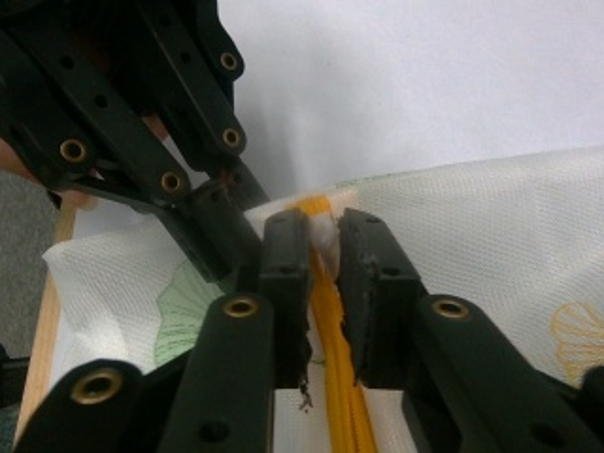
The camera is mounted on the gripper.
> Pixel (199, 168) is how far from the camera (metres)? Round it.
0.12 m
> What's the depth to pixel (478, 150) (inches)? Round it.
7 in
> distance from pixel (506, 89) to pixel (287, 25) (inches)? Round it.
5 in
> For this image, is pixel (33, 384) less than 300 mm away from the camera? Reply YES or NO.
YES
